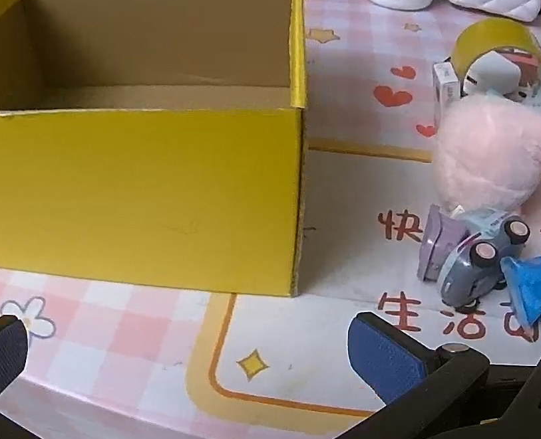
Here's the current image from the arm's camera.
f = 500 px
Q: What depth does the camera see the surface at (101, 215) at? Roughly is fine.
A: 0.22 metres
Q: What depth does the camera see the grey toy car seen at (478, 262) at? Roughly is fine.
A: 0.23 metres
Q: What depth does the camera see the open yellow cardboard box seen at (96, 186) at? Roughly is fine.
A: 0.21 metres
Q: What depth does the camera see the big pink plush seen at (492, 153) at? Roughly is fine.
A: 0.25 metres
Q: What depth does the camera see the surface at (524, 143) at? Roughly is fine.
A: 0.25 metres
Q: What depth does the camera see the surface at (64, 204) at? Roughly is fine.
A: 0.22 metres
